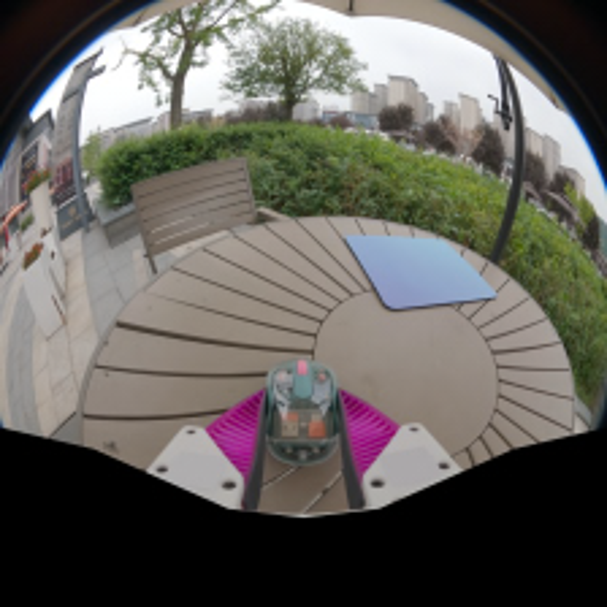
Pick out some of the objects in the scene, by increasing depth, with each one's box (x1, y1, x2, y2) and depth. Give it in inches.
blue rectangular mat: [347, 236, 496, 309], 14.4 in
brown wooden chair: [130, 157, 279, 274], 29.6 in

